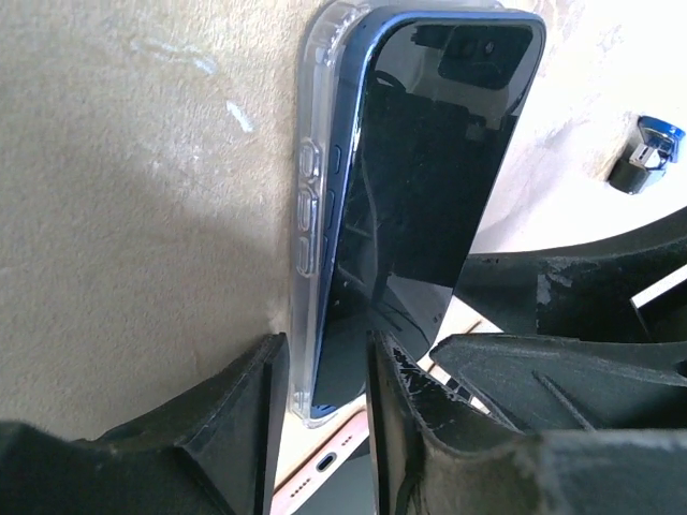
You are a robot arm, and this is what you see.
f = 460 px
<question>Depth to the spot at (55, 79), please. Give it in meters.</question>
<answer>Approx. 0.074 meters.</answer>
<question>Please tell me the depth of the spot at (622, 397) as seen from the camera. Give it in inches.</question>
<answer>Approx. 6.1 inches.</answer>
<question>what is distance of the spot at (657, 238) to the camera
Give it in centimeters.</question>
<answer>Approx. 19.3 centimeters.</answer>
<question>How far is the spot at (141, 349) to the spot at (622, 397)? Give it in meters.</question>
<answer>Approx. 0.154 meters.</answer>
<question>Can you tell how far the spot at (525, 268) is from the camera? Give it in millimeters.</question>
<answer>Approx. 201 millimeters.</answer>
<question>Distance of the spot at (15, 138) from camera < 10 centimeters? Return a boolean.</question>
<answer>True</answer>
